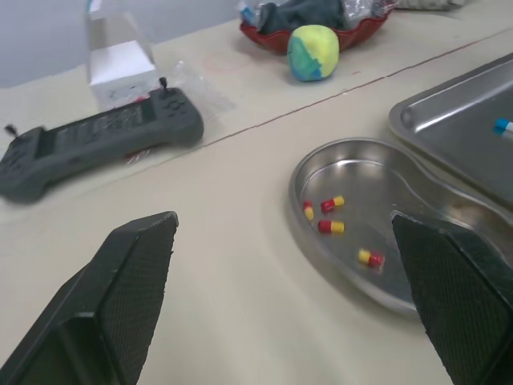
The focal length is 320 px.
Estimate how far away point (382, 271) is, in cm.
21.3
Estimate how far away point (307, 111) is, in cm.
37.1
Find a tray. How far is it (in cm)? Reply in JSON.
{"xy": [447, 120], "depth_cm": 32.3}
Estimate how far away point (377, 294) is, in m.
0.181
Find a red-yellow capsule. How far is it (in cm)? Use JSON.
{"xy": [326, 226], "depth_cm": 24.1}
